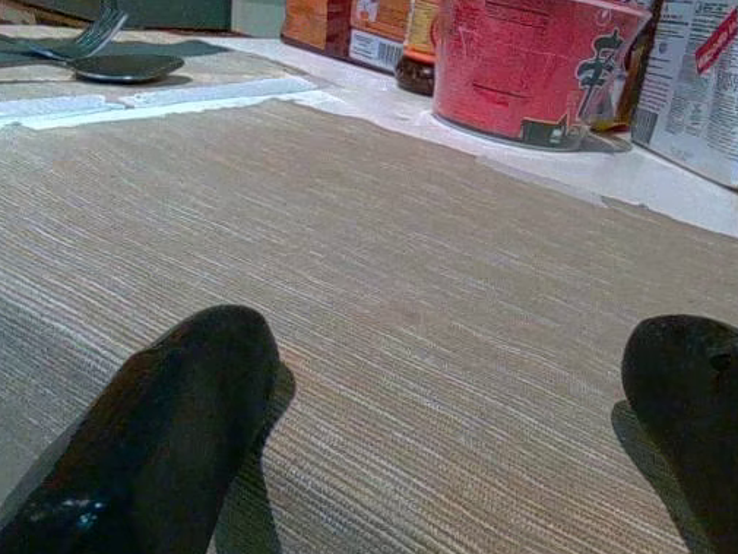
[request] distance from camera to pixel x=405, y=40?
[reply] 18.0 in
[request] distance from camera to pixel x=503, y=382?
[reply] 4.6 in
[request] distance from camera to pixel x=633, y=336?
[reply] 3.8 in
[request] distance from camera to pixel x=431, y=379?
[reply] 4.5 in
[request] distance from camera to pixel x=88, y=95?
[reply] 10.6 in
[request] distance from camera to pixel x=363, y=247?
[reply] 6.6 in
